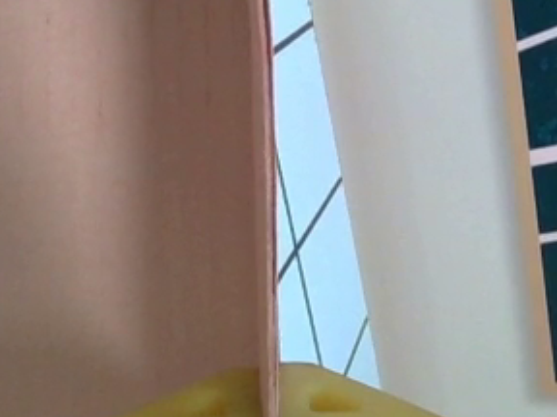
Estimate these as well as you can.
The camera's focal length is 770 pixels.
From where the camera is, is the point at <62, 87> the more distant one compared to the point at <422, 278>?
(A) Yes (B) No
(B)
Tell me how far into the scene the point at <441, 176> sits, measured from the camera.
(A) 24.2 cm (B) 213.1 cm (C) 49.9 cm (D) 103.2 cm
(C)
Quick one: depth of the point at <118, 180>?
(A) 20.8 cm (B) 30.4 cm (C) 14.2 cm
(C)
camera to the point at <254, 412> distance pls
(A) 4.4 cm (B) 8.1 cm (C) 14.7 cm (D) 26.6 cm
(B)
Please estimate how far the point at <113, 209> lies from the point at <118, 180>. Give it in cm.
0.5 cm
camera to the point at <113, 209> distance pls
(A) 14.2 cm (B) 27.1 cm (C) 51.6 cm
(A)
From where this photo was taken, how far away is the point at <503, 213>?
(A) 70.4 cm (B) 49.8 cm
(B)
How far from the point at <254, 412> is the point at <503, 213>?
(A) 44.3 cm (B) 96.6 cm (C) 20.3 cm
(A)
